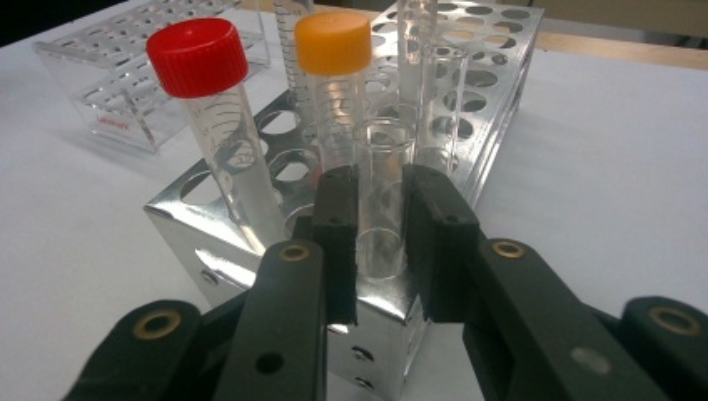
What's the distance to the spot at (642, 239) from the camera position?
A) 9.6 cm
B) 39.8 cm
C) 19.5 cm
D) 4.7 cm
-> C
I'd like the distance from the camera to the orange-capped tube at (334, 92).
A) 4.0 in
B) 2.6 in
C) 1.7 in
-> A
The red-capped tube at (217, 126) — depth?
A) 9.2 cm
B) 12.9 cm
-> A
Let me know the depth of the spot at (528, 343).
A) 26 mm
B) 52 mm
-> B
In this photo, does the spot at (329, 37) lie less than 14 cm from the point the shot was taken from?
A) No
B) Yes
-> B
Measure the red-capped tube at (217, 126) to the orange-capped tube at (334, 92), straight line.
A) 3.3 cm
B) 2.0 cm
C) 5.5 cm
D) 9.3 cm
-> A
